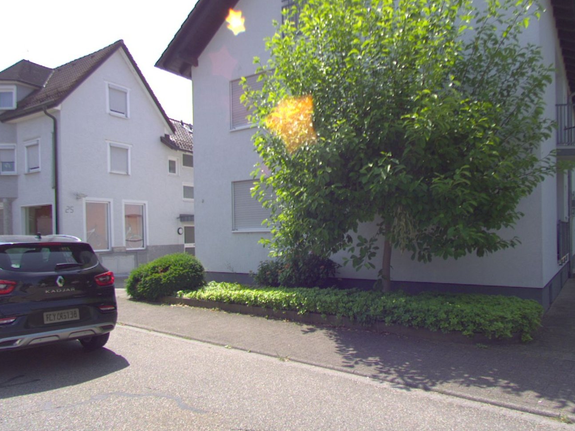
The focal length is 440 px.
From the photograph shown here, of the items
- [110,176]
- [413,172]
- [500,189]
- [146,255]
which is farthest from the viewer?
[146,255]

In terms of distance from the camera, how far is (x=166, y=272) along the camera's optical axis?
10.7m

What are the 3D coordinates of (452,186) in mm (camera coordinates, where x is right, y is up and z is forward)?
(2130, 355, 5697)

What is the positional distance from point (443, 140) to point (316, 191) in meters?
1.93

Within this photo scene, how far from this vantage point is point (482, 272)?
8459 millimetres

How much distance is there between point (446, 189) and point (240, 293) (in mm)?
4485

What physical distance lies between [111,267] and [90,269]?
277 mm

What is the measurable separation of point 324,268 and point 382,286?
1331mm

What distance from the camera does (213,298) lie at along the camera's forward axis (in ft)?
29.7

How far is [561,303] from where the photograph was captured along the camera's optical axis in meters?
9.31

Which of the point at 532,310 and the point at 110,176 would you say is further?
the point at 110,176

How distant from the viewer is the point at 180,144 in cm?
2258

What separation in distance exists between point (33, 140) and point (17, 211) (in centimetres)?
316

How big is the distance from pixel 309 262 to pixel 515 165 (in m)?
4.34

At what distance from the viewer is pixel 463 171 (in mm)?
5885

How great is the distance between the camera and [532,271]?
7982mm

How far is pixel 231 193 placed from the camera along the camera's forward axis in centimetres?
1224

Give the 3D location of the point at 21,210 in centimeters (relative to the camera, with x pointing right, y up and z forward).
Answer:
(-1161, 22, 1942)

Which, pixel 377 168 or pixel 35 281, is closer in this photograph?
pixel 35 281

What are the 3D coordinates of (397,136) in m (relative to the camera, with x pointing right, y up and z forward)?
(1.56, 1.09, 6.34)

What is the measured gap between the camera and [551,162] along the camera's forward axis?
265 inches

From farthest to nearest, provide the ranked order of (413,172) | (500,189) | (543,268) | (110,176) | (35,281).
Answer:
(110,176) → (543,268) → (500,189) → (413,172) → (35,281)

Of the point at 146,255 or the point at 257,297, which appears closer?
the point at 257,297
